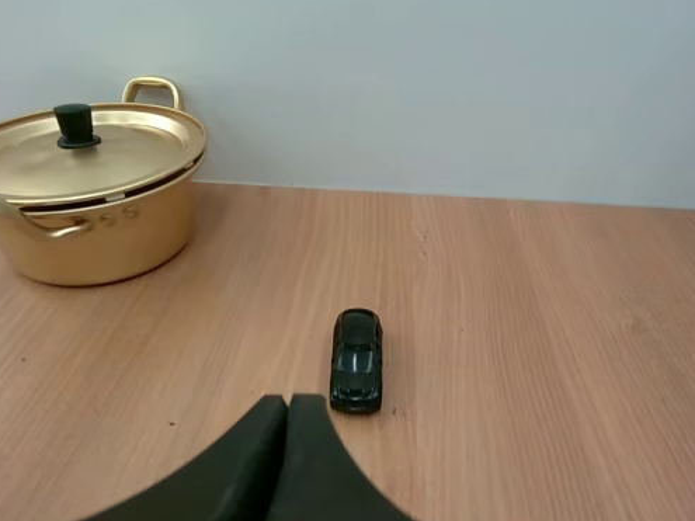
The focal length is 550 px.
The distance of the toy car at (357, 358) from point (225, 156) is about eleven inches.
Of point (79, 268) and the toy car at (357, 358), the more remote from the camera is point (79, 268).
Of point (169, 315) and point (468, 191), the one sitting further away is point (468, 191).
